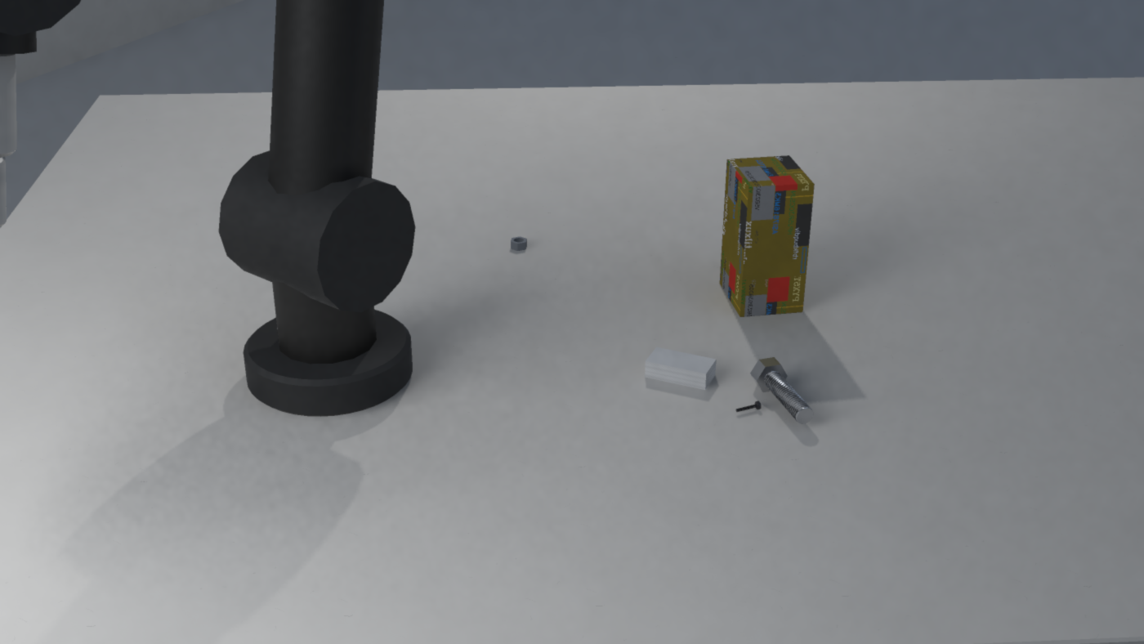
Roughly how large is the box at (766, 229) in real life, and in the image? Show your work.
True size ≈ 14.8 cm
Edges: (762, 314), (771, 156)
Apparent size = √((771 − 762)² + (314 − 156)²) = 158 px
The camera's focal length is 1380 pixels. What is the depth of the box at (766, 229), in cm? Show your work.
Distance from the camera = focal length × true size / apparent size = 1380 × 14.8 / 158 = 129.3 cm
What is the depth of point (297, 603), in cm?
92.0
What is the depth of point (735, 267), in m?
1.289
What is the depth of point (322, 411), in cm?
112.3
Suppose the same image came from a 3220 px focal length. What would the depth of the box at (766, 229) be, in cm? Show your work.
Distance from the camera = focal length × true size / apparent size = 3220 × 14.8 / 158 = 301.6 cm
